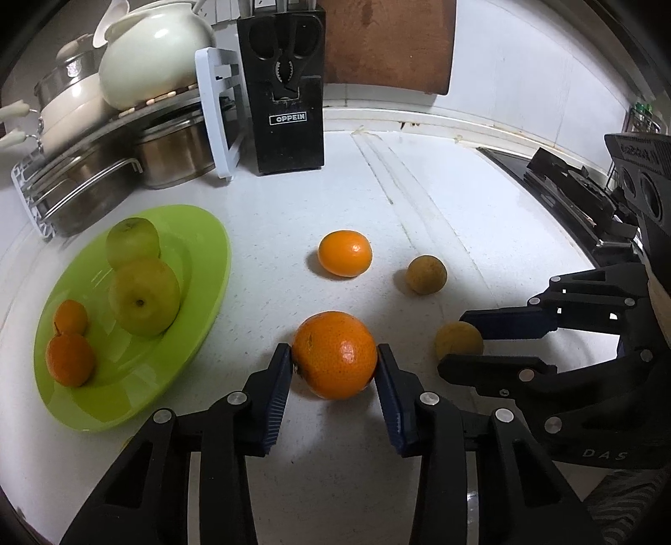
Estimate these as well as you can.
Can you tell if the green plate at (201,302) is more than 100mm away from the camera? (Y/N)
Y
The white counter at (419,201) and the surface at (444,304): which one is nearer to the camera? Answer in a sentence.
It looks like the surface at (444,304) is nearer.
Guess how far the surface at (162,254) is from the lens. Give it in mm. Roughly is fine. Tell me briefly.
Roughly 189mm from the viewpoint.
Order the surface at (171,169) and the surface at (517,310) by distance to the camera: which is closest? Tell me briefly.
Looks like the surface at (517,310).
